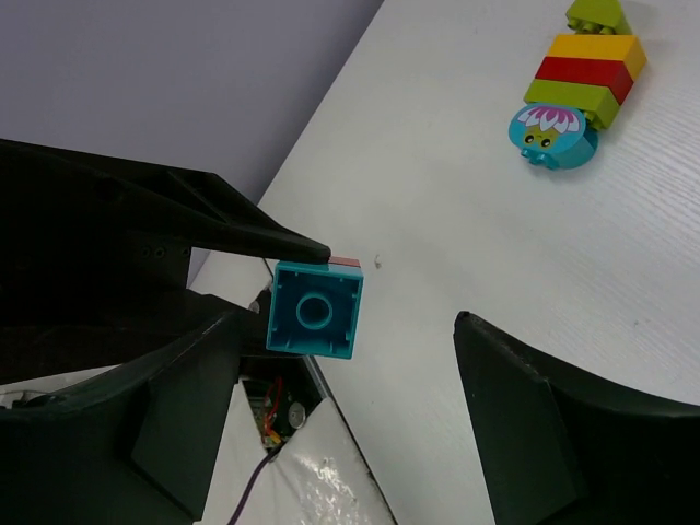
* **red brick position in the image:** (347,263)
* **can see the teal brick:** yes
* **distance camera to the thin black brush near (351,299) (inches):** not visible
